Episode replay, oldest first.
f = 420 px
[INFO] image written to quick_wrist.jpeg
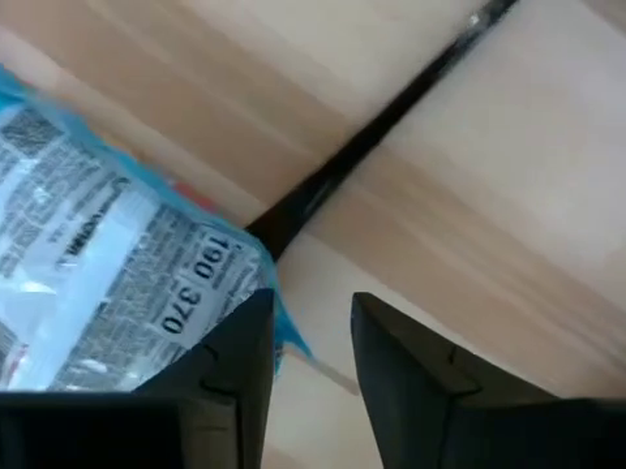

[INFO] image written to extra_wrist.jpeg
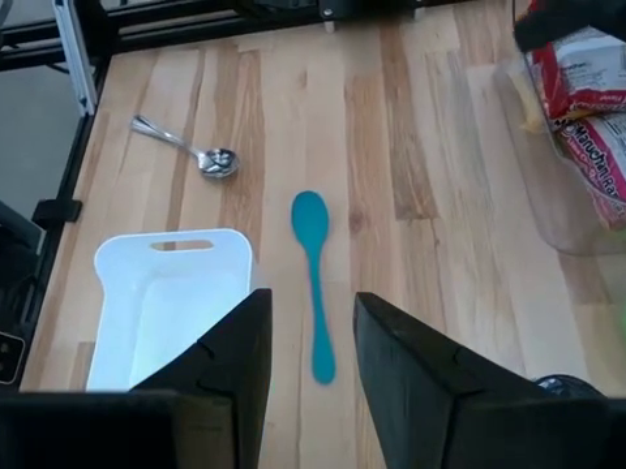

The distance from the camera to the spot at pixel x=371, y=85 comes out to 19.3 in.
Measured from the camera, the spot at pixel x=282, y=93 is 19.8 in away.
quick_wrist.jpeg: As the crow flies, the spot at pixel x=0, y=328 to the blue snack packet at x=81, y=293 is 1.0 in.
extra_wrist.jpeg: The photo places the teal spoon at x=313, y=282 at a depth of 15.5 in.
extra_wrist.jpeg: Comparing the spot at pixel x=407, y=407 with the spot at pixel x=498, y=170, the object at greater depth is the spot at pixel x=498, y=170.
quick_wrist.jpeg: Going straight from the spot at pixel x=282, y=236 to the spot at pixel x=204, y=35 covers 2.5 in.
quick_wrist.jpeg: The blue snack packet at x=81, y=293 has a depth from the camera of 4.0 in.
